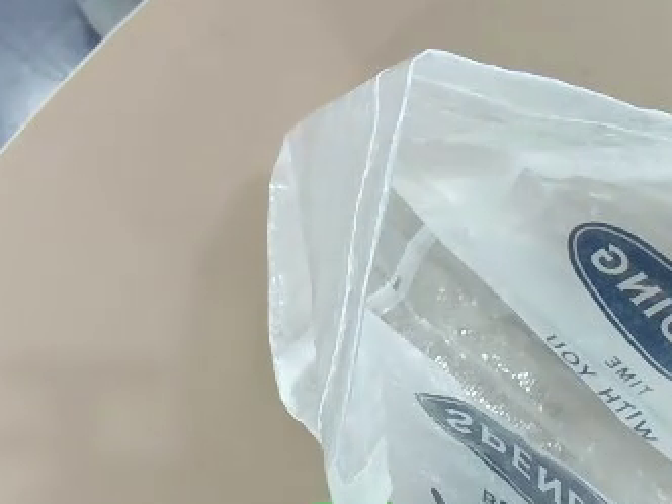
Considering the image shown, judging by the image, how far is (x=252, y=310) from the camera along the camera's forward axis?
1.208 feet

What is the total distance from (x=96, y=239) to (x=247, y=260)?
0.079m

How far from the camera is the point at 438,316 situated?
14.19 inches

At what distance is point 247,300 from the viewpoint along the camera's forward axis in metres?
0.369

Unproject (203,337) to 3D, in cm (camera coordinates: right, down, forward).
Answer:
(-6.7, 4.2, 36.4)

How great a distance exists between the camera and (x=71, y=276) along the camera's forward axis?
0.359 meters

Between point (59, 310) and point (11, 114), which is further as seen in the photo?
point (11, 114)

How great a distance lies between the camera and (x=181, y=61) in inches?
14.79

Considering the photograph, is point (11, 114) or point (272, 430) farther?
point (11, 114)

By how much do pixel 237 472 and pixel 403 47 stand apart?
24.1 cm

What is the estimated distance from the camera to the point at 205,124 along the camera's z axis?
1.228 ft

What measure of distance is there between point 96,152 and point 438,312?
0.193 metres

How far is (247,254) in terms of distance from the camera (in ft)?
1.216

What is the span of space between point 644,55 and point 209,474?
0.347m

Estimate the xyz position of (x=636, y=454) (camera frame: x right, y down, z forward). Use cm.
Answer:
(16.0, 10.5, 35.8)

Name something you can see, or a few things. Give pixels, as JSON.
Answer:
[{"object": "bag", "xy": [624, 403]}]

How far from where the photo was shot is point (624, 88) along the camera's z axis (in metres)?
0.406
